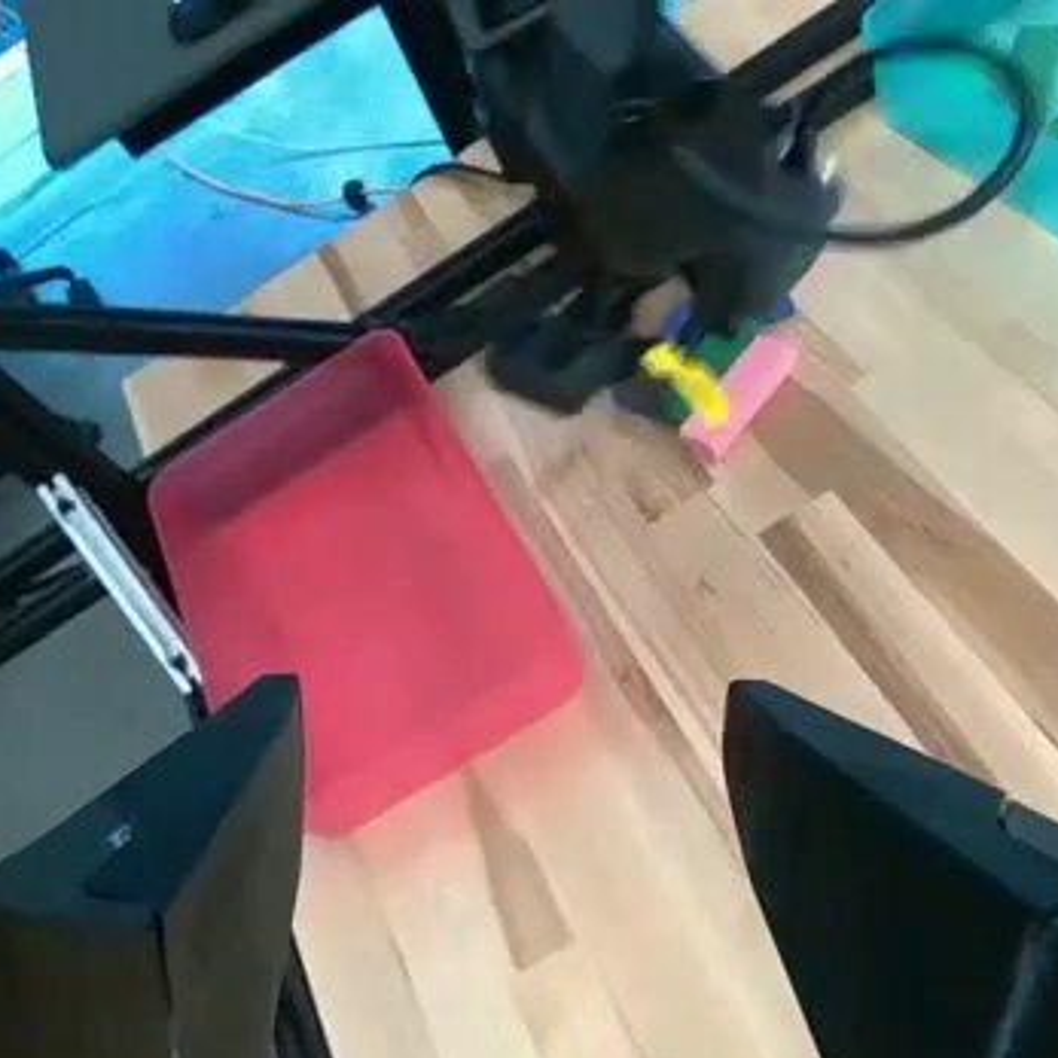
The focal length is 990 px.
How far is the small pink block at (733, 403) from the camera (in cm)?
56.9
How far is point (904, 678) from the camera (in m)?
0.458
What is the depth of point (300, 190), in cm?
229.0
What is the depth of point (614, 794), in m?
0.486
